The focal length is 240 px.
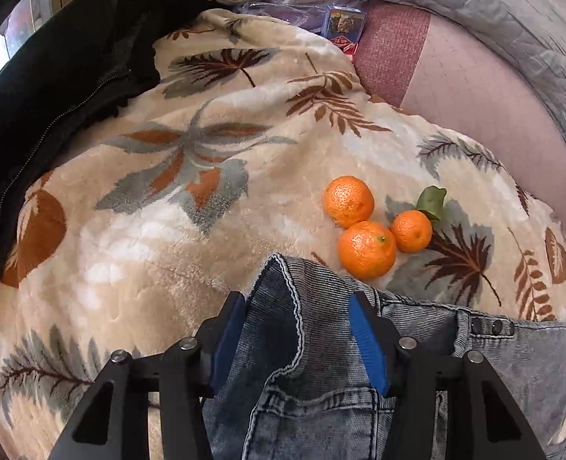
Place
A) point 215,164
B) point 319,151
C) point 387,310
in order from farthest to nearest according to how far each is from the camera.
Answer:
1. point 319,151
2. point 215,164
3. point 387,310

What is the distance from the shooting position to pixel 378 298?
138mm

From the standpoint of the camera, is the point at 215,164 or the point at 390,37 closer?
the point at 215,164

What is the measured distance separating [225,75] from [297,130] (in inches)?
4.88

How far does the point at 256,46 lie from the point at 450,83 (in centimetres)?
29.6

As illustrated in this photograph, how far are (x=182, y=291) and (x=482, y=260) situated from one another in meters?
0.262

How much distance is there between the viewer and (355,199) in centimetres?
15.4

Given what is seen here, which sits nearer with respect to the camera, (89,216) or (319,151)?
(89,216)

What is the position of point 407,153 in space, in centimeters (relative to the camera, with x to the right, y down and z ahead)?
(14.0, -8.7, 23.8)

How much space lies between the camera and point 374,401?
94 millimetres

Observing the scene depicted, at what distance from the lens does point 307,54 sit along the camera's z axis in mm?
265

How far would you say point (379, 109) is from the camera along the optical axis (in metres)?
0.280

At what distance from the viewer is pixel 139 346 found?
10.3 cm

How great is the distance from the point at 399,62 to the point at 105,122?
1.312 ft

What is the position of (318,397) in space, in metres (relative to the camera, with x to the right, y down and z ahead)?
(0.016, 0.082, 0.098)

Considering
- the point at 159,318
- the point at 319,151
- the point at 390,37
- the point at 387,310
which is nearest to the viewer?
the point at 159,318

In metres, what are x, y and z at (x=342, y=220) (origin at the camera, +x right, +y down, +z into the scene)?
(0.041, -0.007, 0.161)

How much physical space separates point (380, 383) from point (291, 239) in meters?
0.113

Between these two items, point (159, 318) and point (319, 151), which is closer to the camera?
point (159, 318)

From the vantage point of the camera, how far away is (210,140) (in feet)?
0.602

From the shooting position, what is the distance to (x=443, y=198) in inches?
7.34

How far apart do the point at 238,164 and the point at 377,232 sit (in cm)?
10.5

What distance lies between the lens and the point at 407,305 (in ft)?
0.442
